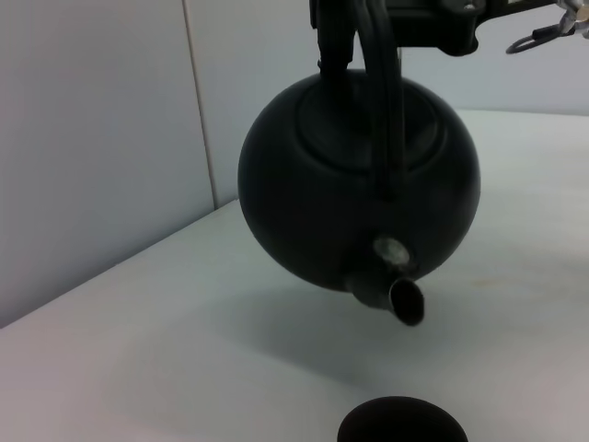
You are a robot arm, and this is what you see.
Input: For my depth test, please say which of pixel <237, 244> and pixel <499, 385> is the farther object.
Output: pixel <237, 244>
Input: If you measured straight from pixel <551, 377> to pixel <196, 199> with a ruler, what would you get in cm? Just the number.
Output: 33.8
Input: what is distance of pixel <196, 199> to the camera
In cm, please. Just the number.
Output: 52.4
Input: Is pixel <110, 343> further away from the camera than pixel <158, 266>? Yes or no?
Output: no
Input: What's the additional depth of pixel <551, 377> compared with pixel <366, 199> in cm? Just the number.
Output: 5.6
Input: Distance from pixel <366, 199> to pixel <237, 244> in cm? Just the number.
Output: 24.8
